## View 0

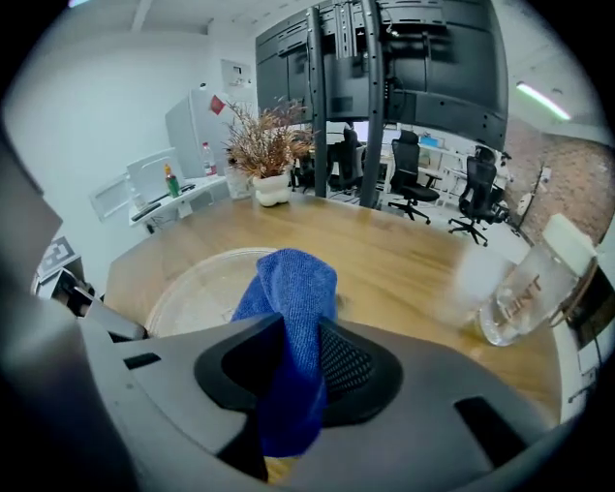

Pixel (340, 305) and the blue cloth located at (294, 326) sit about 8.0 centimeters from each other.
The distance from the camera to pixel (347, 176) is 168.0 centimeters.
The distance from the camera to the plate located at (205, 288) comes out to 17.9 centimeters.
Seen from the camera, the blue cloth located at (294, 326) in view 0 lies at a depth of 10.0 centimeters.
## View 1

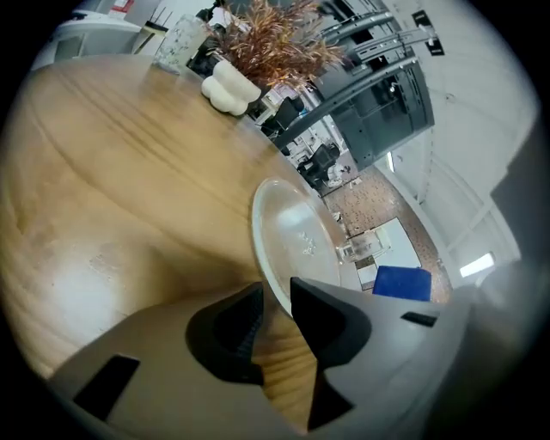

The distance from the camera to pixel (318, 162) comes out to 211.3 centimeters.
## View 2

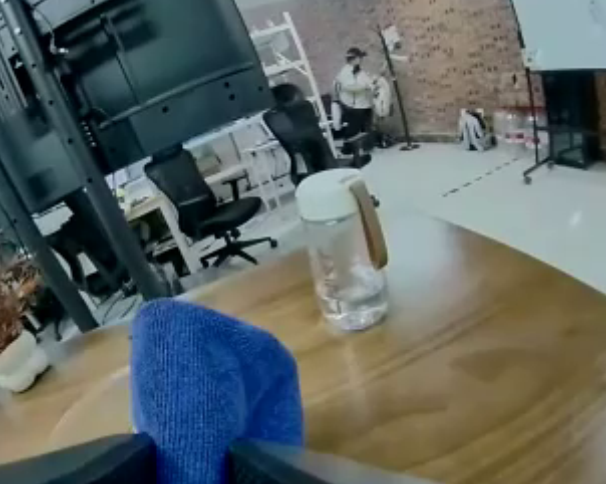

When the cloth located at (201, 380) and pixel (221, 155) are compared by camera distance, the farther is pixel (221, 155).
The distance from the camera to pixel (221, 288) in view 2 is 49.4 centimeters.
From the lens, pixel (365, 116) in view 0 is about 39.6 centimeters away.
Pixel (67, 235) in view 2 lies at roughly 150.1 centimeters from the camera.
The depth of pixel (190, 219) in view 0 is 38.1 centimeters.
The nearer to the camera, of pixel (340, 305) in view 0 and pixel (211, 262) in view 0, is pixel (340, 305) in view 0.
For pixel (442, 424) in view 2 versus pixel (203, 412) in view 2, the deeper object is pixel (442, 424) in view 2.
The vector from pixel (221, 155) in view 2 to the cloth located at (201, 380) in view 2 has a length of 350.9 centimeters.
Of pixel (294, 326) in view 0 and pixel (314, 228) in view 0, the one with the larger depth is pixel (314, 228) in view 0.
